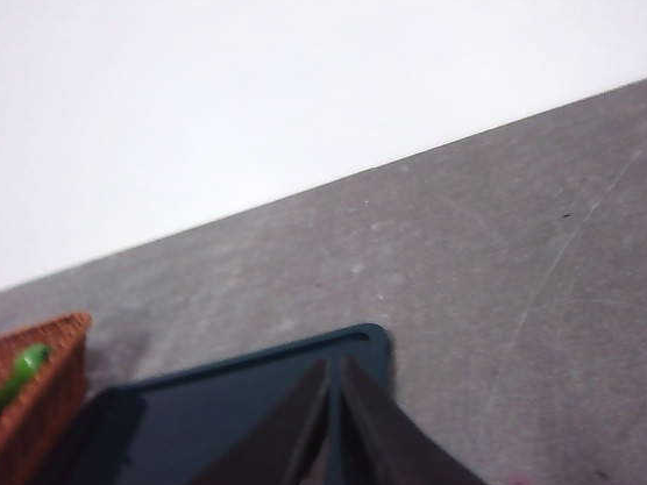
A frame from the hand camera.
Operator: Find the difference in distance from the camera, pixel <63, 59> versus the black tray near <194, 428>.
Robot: 13.5 inches.
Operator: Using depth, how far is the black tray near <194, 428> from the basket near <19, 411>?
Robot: 4.8 inches.
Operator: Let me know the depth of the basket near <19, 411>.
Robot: 14.5 inches.
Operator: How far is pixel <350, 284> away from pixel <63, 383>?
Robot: 9.9 inches.
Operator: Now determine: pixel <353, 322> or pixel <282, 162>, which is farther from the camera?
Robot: Pixel <282, 162>.
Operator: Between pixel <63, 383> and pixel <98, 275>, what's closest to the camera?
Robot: Pixel <63, 383>.
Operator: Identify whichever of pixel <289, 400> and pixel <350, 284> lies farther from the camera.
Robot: Pixel <350, 284>.
